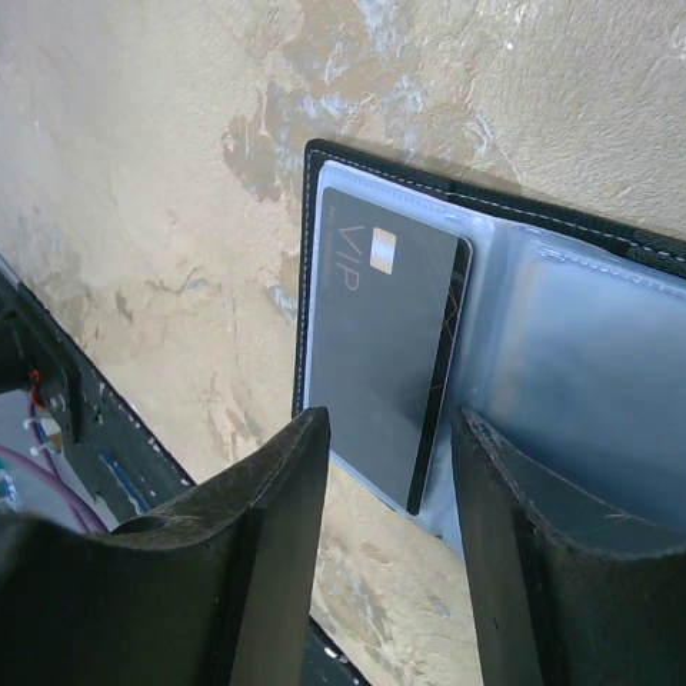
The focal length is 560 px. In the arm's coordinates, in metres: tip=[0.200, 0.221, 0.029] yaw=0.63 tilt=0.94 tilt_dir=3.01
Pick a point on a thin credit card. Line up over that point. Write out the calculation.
Thin credit card: pixel (389, 279)
Going straight down, the gripper lands at: (416, 408)
Error right in the picture ≈ -0.008 m
Error up in the picture ≈ 0.035 m
Picture right, in the arm's axes = (cos(yaw), sin(yaw)) = (cos(0.63), sin(0.63)) = (0.808, 0.589)
Picture up, in the arm's axes = (-sin(yaw), cos(yaw)) = (-0.589, 0.808)
Move = error right × picture right + error up × picture up = -0.008 × (0.808, 0.589) + 0.035 × (-0.589, 0.808) = (-0.027, 0.024) m
New position = tip + move = (0.200, 0.221) + (-0.027, 0.024) = (0.173, 0.245) m
Length of the move = √((-0.027)² + 0.024²) = 0.036 m
Already lined up (within 0.02 m)? 0.036 ≥ 0.02, so no
